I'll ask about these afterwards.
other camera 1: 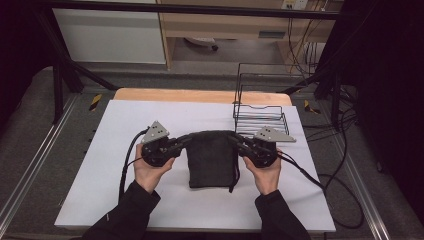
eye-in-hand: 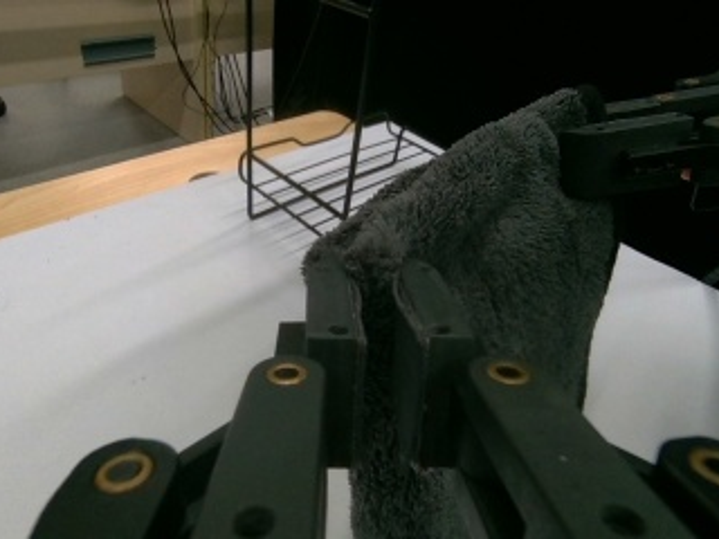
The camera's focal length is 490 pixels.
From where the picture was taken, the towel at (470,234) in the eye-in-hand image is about 14.1 cm away.
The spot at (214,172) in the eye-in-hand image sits 49.7 cm from the camera.
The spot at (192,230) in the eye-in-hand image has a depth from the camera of 39.2 cm.
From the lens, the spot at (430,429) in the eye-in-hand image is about 7.7 cm away.
